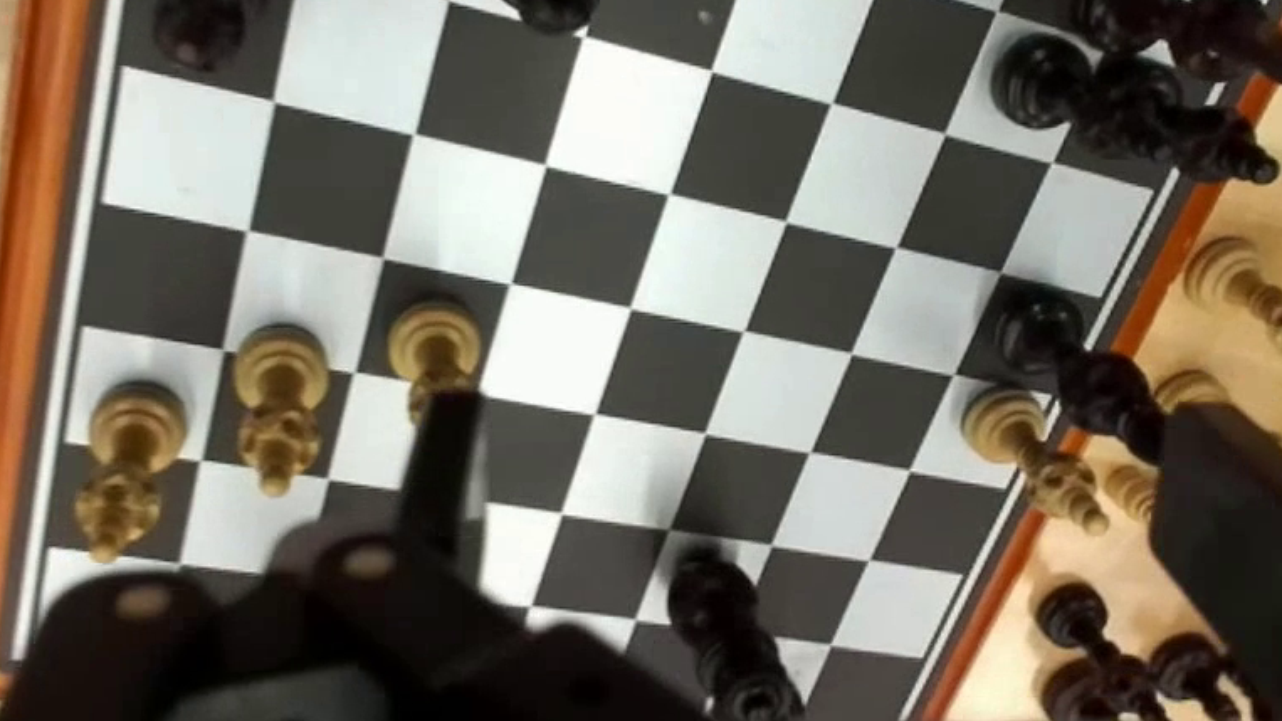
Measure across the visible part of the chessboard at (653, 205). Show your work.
Actual size ≈ 36.9 cm
Opposite edges: (4, 181), (1194, 226)
Size in the image = √((1194 − 4)² + (226 − 181)²) = 1191 px
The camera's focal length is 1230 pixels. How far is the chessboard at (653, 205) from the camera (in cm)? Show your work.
Distance from the camera = focal length × actual size ÷ size in the image = 1230 × 36.9 ÷ 1191 = 38.1 cm
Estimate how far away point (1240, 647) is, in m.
0.140
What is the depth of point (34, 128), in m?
0.336
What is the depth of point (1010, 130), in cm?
38.3
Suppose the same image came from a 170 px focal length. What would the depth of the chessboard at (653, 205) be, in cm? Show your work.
Distance from the camera = focal length × actual size ÷ size in the image = 170 × 36.9 ÷ 1191 = 5.3 cm
